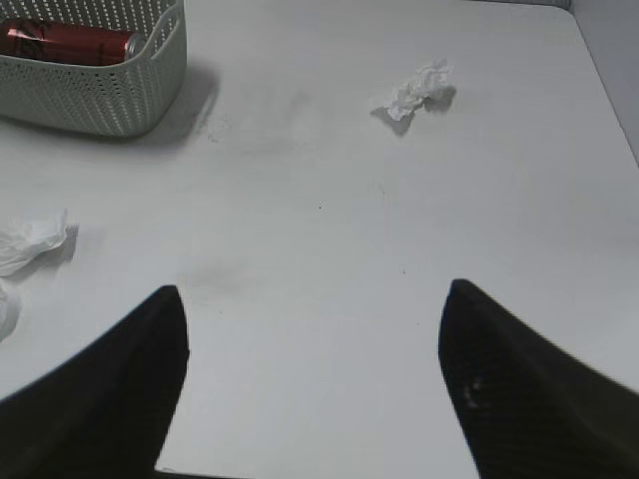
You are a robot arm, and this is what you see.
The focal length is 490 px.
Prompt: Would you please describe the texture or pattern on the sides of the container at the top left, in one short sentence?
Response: Its sides have a woven-looking pattern with many small holes.

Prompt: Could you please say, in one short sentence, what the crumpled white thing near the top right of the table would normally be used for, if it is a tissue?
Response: A tissue is normally used for wiping things or blowing one's nose.

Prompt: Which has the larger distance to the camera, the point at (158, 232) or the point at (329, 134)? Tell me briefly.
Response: The point at (329, 134) sits farther back.

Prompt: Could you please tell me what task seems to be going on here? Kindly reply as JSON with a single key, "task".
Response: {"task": "clearing items from a table, possibly by putting them into a container"}

